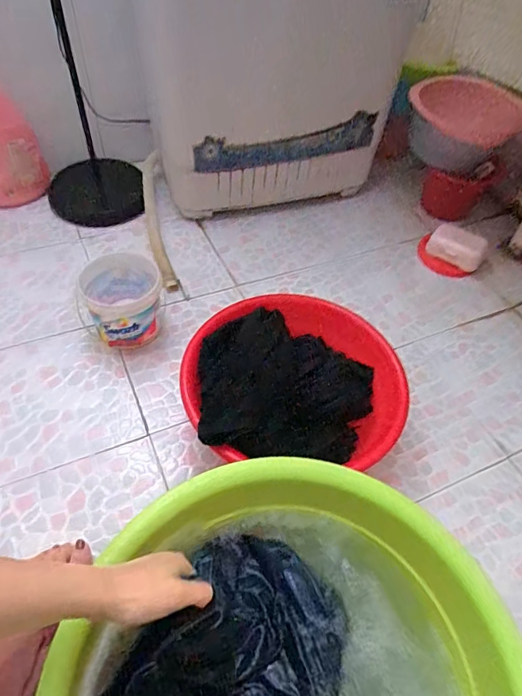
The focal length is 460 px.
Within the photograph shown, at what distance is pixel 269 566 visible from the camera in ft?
1.92

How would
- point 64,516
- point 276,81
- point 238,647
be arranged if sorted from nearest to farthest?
point 238,647, point 64,516, point 276,81

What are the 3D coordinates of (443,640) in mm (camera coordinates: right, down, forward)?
(215, 343, 536)

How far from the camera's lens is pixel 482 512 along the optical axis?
0.78 metres

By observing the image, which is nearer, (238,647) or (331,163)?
(238,647)

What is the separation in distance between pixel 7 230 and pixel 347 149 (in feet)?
2.78

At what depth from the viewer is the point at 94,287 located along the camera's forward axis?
931 mm

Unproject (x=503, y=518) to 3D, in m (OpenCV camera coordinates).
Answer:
(0.408, 0.287, 0.769)

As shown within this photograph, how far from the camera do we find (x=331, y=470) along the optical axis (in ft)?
1.99

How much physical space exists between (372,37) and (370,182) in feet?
1.13

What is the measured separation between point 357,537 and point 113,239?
2.823 ft

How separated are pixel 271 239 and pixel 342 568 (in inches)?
31.77

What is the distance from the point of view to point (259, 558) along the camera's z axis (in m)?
0.59

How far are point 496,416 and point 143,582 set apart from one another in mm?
747

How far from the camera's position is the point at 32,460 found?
0.76 metres

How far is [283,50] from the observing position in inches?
37.19

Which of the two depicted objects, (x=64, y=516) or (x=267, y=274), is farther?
(x=267, y=274)

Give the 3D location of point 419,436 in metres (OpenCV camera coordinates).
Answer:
(0.296, 0.165, 0.853)

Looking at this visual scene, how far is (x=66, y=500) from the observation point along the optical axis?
0.73 metres

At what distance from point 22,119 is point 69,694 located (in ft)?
3.25

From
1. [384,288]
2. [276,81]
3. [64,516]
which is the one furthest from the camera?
[384,288]

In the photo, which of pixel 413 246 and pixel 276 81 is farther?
pixel 413 246

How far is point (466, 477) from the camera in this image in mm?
815
